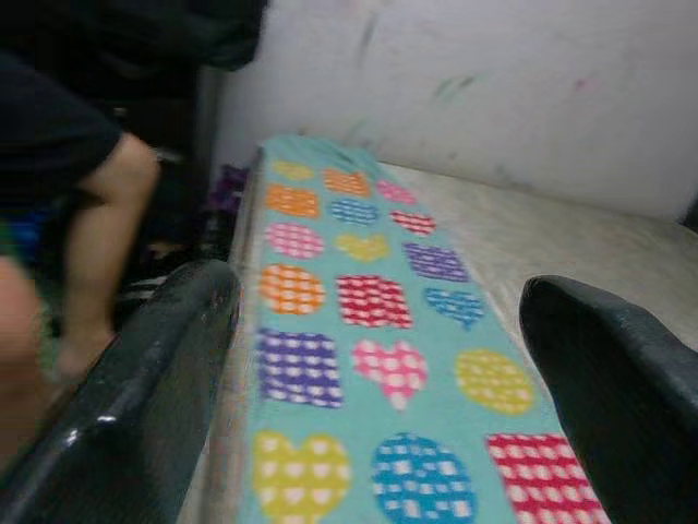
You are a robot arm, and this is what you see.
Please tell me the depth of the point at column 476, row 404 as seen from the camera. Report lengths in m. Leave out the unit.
0.648
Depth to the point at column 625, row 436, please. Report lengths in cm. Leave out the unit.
6.7
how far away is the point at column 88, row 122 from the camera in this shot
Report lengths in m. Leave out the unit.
0.782
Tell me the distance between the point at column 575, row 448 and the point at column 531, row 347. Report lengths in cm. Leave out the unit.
2.3
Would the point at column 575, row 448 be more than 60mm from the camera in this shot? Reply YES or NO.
YES
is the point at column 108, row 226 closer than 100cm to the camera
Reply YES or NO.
YES
